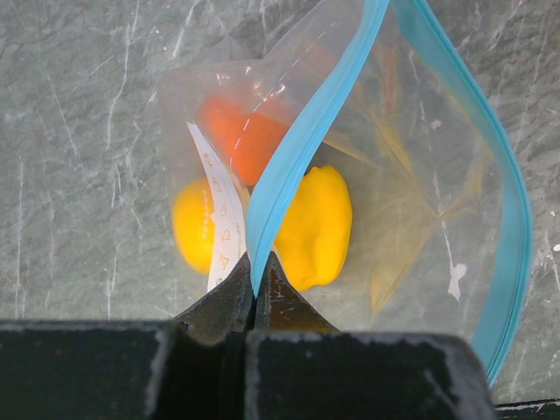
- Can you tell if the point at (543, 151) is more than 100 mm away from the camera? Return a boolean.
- true
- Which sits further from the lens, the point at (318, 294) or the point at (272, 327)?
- the point at (318, 294)
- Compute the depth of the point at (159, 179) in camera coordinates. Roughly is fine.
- 348 mm
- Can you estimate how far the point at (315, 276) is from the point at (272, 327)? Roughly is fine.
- 208 mm
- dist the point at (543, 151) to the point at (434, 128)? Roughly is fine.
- 87 mm
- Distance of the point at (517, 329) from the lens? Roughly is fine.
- 321 mm
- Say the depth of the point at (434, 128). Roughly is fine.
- 307 mm
